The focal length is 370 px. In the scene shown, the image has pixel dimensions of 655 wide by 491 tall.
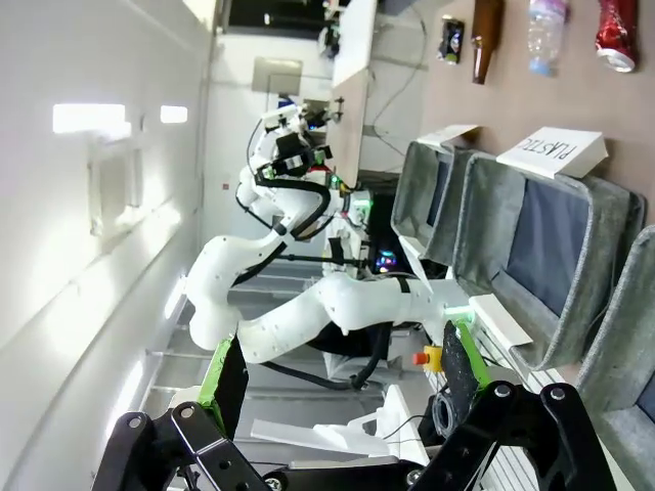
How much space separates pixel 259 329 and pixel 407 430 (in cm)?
50.5

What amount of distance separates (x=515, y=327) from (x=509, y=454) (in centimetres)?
32.2

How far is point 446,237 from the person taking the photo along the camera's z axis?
0.64m

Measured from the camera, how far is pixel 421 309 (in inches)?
34.28

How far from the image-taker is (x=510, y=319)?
19.44 inches

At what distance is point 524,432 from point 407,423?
0.97 m

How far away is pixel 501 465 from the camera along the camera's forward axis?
605 millimetres

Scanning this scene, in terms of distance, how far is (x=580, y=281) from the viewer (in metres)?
0.33

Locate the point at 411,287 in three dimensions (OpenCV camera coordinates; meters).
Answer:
(0.219, 0.076, 0.882)

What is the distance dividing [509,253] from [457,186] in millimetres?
144

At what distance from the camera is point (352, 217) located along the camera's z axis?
188.4 cm

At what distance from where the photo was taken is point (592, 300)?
0.34 m

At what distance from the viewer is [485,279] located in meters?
0.60

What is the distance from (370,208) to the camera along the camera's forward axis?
5.944 ft

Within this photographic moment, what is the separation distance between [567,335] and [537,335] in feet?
0.38

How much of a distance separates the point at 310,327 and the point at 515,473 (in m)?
0.54

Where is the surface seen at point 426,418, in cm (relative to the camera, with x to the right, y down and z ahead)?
(28.7, 44.5, 93.2)

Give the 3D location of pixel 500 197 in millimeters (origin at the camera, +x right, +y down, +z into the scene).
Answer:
(289, -94, 549)
